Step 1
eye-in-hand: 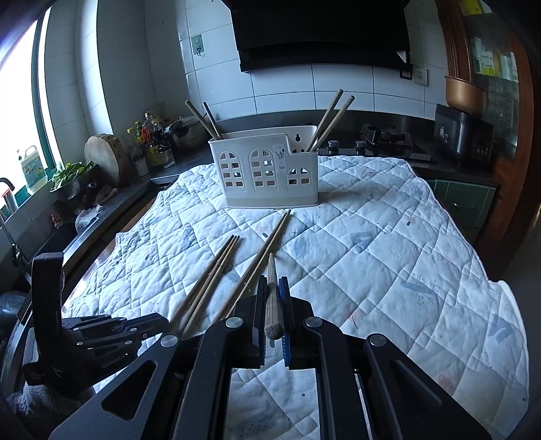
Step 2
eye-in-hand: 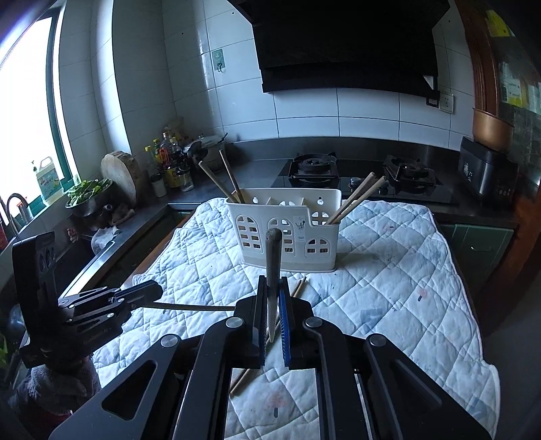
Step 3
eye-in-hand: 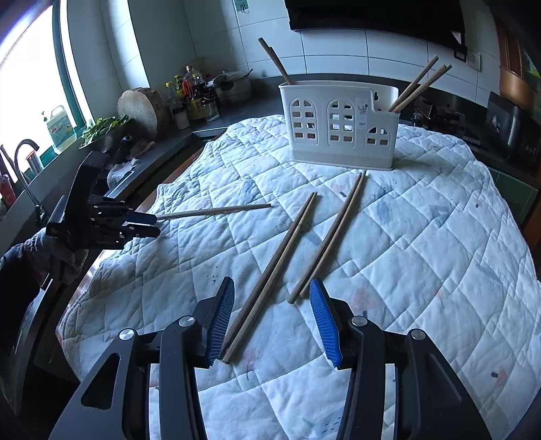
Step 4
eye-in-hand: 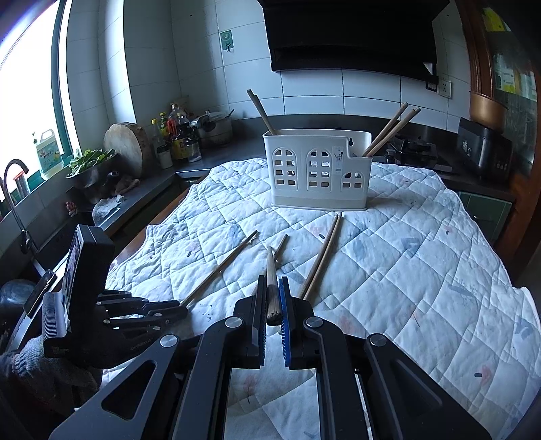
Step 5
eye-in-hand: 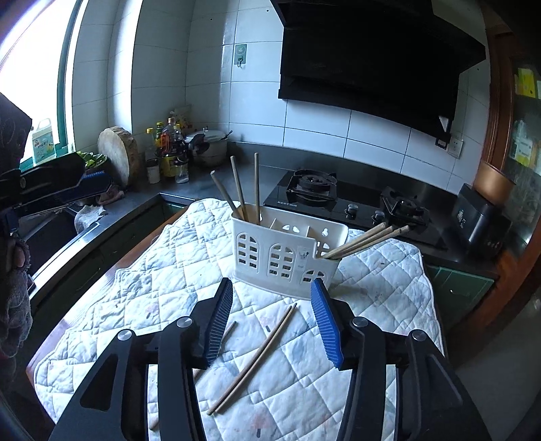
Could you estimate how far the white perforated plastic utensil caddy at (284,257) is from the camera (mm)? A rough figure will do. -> 339mm.
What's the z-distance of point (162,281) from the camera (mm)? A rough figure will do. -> 384mm.
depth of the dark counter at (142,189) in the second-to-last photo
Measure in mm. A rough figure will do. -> 703mm.
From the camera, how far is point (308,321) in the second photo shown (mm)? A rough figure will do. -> 80mm.
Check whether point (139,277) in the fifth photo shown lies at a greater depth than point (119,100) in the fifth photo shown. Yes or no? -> No.
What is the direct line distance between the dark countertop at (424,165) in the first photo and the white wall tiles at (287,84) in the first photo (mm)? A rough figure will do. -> 785mm.
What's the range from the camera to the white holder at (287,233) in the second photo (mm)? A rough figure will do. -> 349mm.
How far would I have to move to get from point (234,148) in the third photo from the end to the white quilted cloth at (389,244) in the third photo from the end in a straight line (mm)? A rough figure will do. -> 399mm.
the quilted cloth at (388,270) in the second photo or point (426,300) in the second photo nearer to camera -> Point (426,300) in the second photo.
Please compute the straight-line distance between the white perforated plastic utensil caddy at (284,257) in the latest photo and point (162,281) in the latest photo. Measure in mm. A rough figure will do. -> 258mm.
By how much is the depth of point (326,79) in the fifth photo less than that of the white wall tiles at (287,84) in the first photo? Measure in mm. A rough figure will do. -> 175mm.
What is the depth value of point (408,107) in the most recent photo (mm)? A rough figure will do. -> 684mm.
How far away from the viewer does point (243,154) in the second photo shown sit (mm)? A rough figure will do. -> 1145mm.
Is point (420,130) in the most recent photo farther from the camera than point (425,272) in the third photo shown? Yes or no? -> Yes.
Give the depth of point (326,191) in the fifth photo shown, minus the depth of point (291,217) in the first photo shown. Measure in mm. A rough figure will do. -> 451mm.
